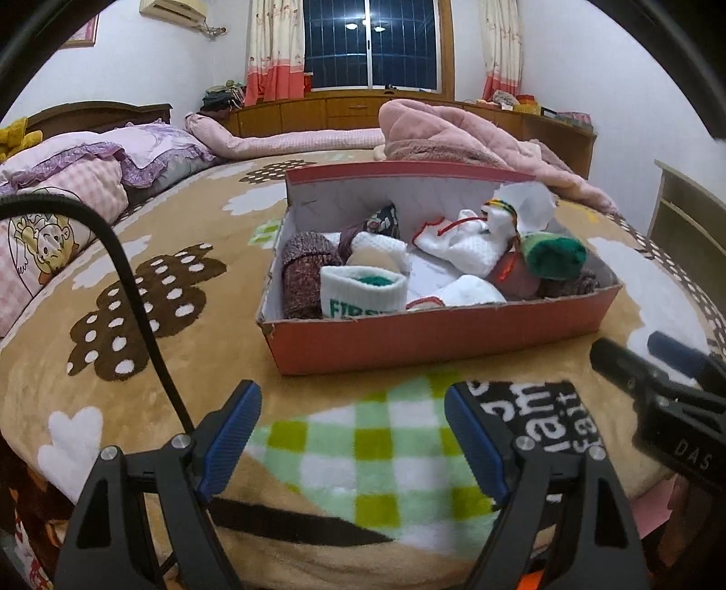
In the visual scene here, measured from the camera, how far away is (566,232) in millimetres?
214

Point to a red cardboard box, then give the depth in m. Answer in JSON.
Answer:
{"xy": [436, 334], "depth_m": 0.152}

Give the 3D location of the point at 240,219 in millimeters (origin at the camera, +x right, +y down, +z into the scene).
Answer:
(-179, -147, 410)

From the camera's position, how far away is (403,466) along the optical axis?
12.0 centimetres

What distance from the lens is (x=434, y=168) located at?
240 mm

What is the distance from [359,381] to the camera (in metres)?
0.165

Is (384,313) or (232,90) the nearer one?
(384,313)

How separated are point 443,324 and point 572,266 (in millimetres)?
122

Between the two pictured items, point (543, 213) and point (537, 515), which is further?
point (543, 213)

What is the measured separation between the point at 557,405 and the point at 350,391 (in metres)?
0.136

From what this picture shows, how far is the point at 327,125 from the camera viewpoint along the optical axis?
190.4 centimetres

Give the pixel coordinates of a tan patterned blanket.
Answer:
[136, 327]

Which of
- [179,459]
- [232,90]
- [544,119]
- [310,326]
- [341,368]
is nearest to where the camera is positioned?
[179,459]

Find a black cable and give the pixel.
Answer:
(136, 300)

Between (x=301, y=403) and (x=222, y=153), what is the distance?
120.9cm

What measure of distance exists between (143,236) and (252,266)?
0.376 meters

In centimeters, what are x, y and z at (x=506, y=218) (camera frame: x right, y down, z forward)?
(12.3, -7.3, 18.6)

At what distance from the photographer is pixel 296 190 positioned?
0.796 ft

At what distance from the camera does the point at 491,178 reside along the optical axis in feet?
0.805

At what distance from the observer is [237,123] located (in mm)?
1851
